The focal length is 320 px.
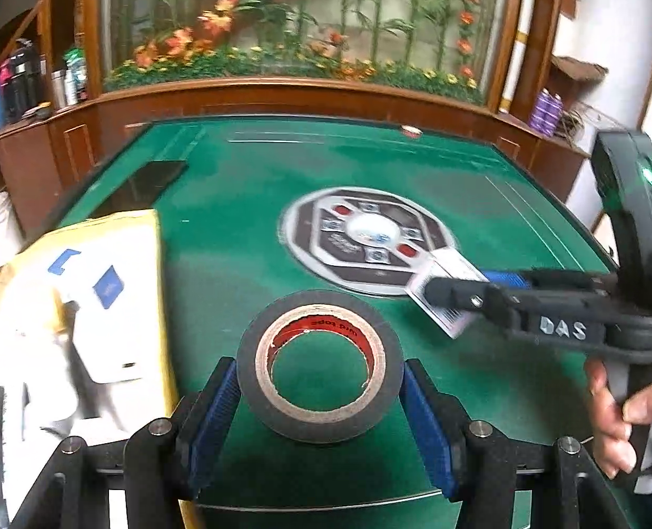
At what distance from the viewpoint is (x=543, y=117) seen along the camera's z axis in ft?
3.799

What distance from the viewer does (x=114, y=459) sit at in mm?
58

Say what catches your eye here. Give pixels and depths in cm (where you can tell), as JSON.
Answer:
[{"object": "black tape roll", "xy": [324, 403]}, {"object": "dark flat slab", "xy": [156, 177], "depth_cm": 38.4}, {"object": "green table", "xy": [229, 242], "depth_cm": 30.8}, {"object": "yellow-rimmed open box", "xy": [155, 285], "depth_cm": 19.1}, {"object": "flower display", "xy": [305, 52], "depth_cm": 112.1}]

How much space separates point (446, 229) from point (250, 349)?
12.61 inches

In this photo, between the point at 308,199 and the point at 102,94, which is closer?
the point at 308,199

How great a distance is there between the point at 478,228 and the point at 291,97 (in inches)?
40.85

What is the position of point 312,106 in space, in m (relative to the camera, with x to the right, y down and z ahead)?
(-0.053, -0.635, 1.184)

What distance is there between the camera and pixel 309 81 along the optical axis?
3.664ft

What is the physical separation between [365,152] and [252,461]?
1.610ft

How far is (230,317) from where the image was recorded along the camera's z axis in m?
0.239

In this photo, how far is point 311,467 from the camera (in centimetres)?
16.1

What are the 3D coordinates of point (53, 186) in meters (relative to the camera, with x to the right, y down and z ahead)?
(-1.248, -0.380, 1.068)

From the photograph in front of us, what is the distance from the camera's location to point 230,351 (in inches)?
8.49

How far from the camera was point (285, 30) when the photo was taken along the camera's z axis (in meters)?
1.051

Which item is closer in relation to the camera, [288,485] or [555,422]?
[288,485]

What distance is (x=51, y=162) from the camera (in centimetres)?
99.1

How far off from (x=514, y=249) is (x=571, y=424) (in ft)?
0.762

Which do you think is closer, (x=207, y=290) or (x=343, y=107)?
(x=207, y=290)
